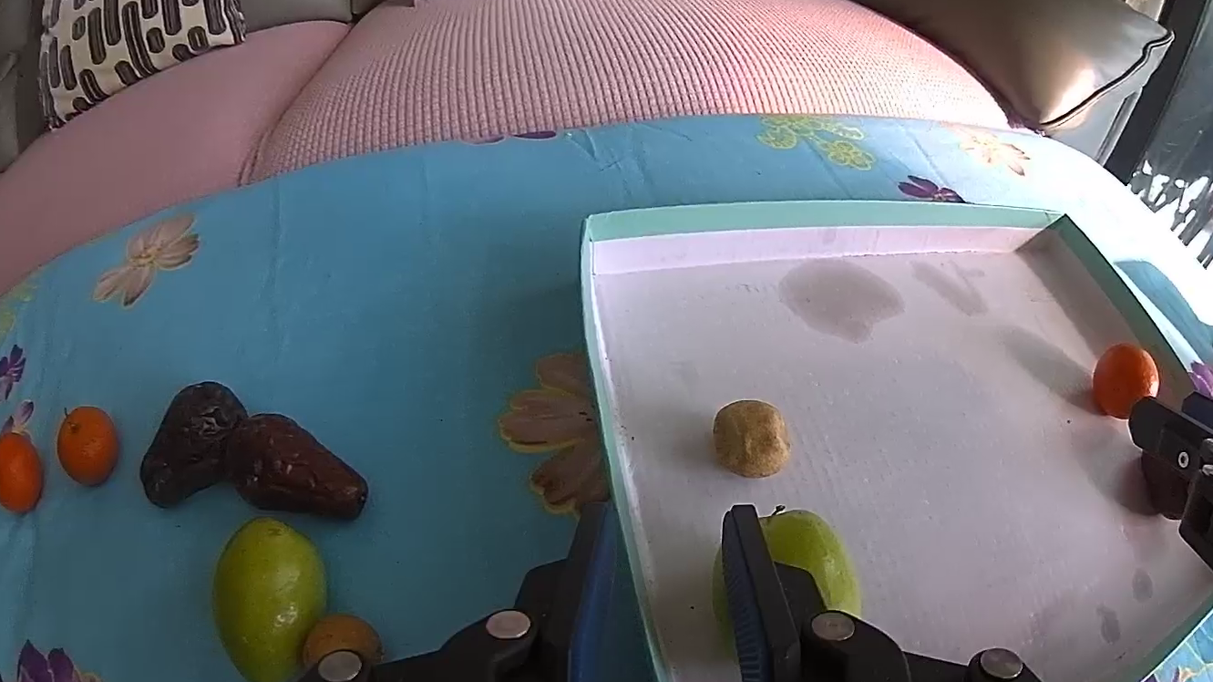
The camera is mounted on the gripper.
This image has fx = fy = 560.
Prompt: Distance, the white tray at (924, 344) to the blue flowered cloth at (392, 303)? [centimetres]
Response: 23.2

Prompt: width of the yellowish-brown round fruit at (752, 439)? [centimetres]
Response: 2.4

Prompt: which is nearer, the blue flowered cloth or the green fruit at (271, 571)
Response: green fruit

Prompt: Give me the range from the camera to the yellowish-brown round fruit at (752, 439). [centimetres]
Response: 16.8

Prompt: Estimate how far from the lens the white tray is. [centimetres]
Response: 22.7

